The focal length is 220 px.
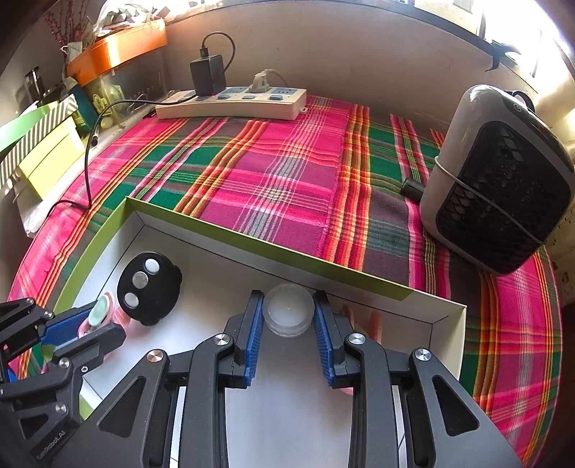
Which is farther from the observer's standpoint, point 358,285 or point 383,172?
point 383,172

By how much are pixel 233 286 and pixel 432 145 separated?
0.319 meters

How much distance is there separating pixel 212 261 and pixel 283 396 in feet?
0.316

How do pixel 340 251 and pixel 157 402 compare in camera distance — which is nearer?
pixel 157 402

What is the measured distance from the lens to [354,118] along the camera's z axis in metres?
0.273

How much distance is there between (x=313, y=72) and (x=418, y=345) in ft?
1.425

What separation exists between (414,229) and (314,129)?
0.564 ft

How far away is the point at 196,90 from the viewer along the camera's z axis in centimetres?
26.9

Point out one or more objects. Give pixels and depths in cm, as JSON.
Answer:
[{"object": "whitish lid", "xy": [288, 314], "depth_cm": 10.6}]

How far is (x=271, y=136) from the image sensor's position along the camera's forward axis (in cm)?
23.6

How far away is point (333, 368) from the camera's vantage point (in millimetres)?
69

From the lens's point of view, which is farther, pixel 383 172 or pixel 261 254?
pixel 383 172

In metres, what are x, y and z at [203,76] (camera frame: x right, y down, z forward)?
(-0.123, -0.247, 0.248)

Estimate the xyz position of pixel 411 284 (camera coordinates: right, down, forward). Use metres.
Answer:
(0.088, 0.030, 0.135)

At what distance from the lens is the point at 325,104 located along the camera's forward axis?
30.1 cm

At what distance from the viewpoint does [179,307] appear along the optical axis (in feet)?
0.414

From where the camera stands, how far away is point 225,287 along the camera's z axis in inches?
5.28

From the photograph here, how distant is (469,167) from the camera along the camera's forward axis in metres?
0.095
